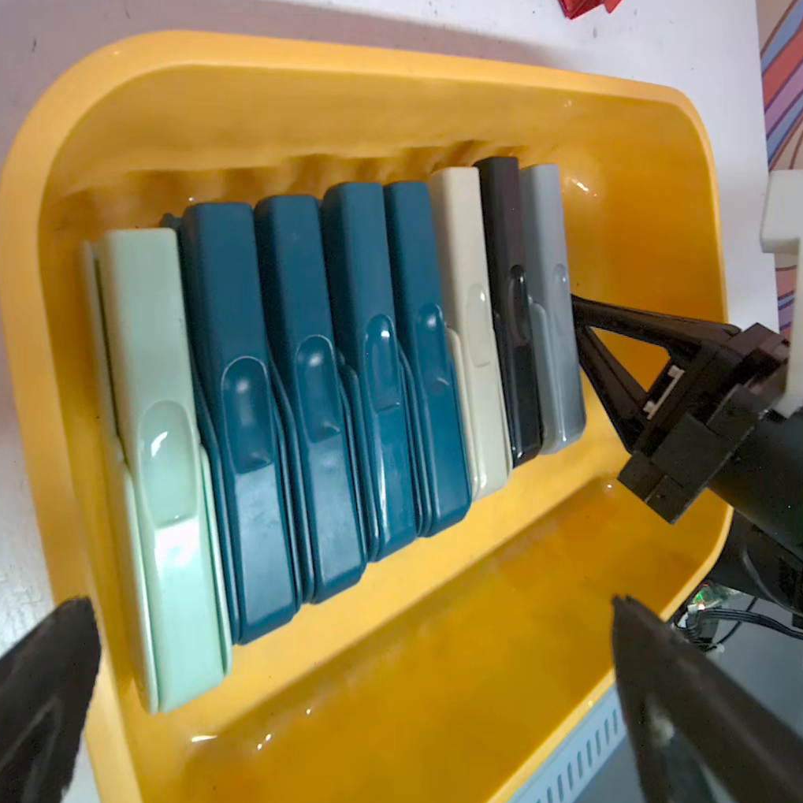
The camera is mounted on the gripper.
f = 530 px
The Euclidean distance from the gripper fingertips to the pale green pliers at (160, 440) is 84 mm.
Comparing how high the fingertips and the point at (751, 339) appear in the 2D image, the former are lower.
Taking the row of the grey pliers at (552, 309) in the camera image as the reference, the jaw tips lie below it.
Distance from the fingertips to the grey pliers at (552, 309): 208 mm.
